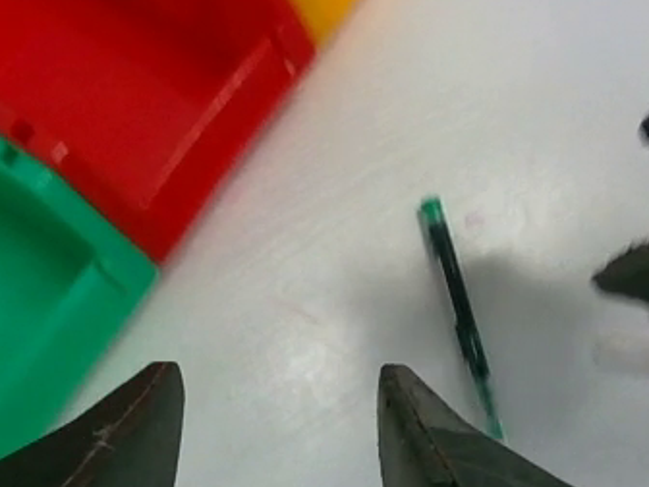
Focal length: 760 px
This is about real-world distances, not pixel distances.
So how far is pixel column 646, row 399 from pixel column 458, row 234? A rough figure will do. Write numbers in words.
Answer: one hundred twelve millimetres
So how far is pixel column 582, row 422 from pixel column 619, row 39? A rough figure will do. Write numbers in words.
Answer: one hundred ninety-six millimetres
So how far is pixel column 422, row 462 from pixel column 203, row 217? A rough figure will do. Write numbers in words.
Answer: two hundred sixty-one millimetres
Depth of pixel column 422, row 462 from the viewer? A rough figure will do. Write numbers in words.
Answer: ninety-one millimetres
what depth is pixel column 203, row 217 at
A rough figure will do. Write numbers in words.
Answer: three hundred forty-one millimetres
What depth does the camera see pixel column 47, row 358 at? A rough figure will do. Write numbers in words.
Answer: two hundred seventy-six millimetres
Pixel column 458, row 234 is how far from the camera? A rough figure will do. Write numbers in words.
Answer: three hundred fifty-two millimetres
